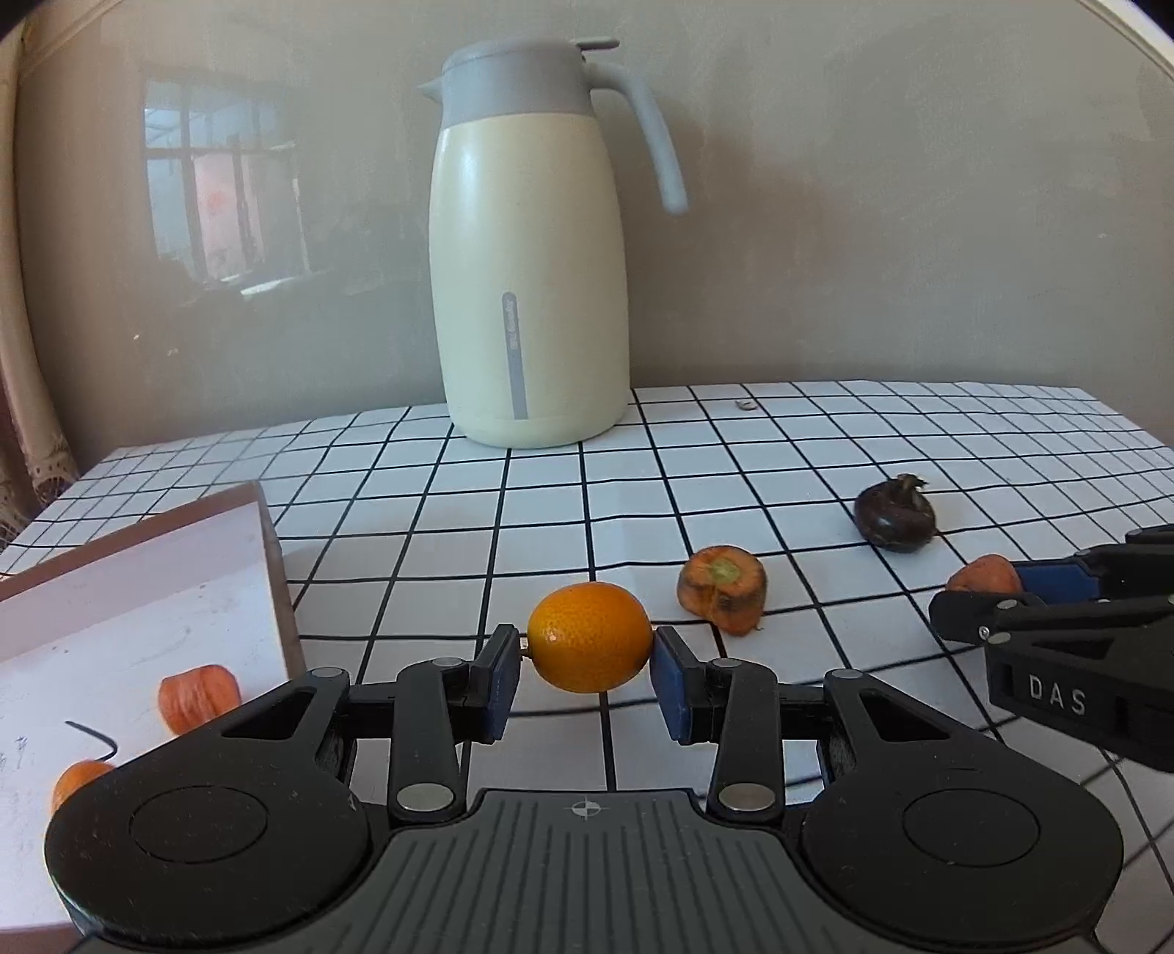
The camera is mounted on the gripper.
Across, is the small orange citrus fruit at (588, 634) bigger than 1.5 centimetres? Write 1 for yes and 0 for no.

1

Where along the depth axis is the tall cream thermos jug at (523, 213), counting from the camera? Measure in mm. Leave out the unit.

285

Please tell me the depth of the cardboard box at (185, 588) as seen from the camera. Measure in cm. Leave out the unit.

23.7

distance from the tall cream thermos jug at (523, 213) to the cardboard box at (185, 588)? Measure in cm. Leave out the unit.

28.4

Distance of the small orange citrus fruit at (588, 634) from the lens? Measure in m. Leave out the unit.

0.140

